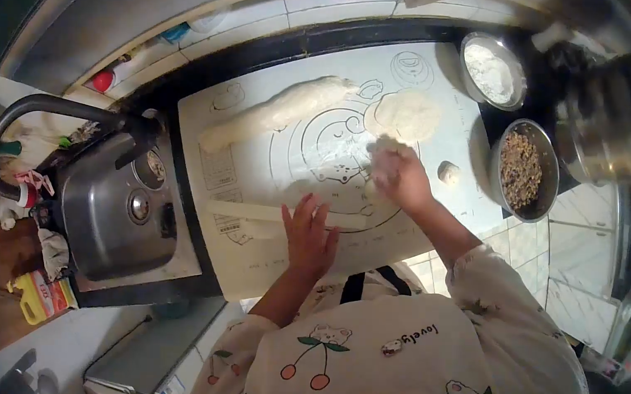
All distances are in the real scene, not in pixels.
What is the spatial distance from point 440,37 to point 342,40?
236mm

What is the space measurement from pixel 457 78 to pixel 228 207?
56.0 centimetres

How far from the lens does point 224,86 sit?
47.4 centimetres

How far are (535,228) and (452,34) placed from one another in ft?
4.982

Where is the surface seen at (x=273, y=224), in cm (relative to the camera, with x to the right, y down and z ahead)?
(-7.8, 5.1, 47.4)

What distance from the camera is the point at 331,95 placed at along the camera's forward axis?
1.433 ft

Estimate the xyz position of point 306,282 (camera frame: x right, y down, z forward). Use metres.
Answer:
(-0.015, 0.132, 0.378)

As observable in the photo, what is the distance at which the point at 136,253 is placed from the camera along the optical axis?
1.912 feet

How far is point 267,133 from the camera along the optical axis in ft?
1.531

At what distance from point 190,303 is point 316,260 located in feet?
3.096

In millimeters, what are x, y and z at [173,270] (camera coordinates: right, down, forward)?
(-307, 155, 471)

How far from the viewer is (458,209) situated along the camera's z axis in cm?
48.1

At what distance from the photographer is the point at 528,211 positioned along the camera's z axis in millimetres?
428

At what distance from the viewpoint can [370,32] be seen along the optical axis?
16.72 inches

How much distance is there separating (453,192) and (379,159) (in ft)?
0.603

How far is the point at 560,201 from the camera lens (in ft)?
3.542

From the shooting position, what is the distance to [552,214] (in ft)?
3.731

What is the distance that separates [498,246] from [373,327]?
4.755 ft
